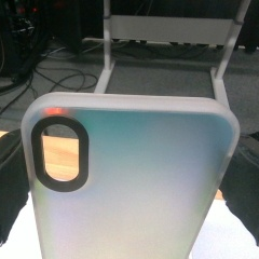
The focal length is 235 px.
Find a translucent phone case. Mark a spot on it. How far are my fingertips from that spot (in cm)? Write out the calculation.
Where the fingertips would meet: at (117, 142), depth ≈ 11.2 cm
Translucent phone case: at (130, 183), depth ≈ 8.1 cm
Ahead = object depth - fingertip depth = 8.1 - 11.2 = -3.1 cm
Right of the fingertips ≈ 0.2 cm
Down from the fingertips ≈ 1.2 cm
Total distance = √(ahead² + right² + down²) = √((-3.1)² + 0.2² + 1.2²) = 3.3 cm
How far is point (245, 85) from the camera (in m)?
1.538
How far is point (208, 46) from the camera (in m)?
1.915
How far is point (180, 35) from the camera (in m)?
1.434
